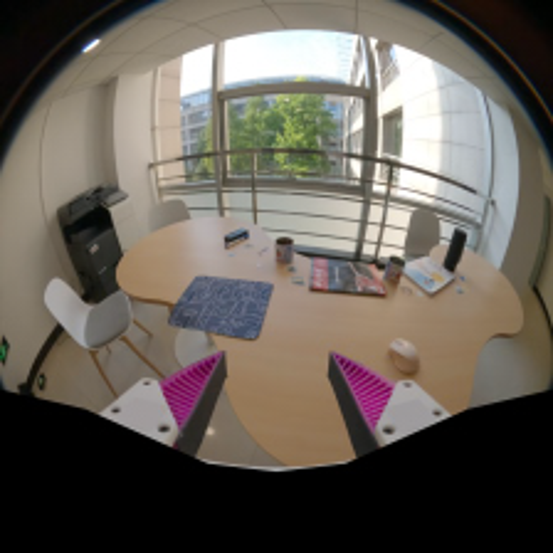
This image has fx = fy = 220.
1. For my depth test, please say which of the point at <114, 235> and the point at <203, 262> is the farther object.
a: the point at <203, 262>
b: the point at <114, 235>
b: the point at <114, 235>
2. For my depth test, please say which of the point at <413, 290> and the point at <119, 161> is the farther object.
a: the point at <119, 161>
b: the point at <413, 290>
a: the point at <119, 161>
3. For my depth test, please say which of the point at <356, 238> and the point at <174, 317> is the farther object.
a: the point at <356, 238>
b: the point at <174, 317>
a: the point at <356, 238>
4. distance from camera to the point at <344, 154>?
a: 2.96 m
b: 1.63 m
b: 1.63 m
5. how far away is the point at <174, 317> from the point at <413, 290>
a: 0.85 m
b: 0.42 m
a: 0.85 m
